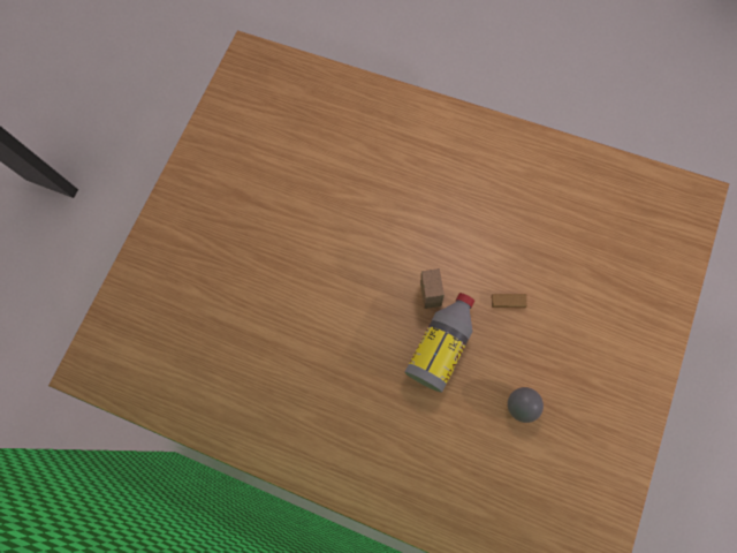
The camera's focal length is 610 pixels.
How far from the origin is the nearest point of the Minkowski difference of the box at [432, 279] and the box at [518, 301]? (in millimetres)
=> 86
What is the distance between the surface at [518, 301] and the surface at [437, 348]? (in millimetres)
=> 179
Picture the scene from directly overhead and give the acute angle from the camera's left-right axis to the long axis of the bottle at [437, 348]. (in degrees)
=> 61
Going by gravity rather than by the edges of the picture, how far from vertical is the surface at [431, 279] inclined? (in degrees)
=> 90
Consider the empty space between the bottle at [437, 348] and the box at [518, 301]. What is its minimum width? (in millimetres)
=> 37
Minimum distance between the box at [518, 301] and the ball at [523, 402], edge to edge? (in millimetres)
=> 139
